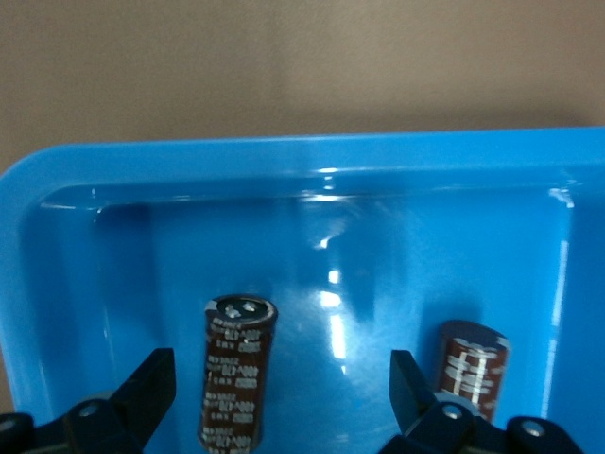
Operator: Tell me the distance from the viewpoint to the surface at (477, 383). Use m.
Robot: 0.152 m
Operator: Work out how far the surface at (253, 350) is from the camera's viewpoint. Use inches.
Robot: 5.6 in
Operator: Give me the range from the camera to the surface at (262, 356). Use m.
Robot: 0.145 m
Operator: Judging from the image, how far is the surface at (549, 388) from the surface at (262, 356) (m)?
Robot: 0.154 m
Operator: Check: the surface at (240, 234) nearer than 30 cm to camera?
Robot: yes
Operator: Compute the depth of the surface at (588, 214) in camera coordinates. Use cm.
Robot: 16.3 cm
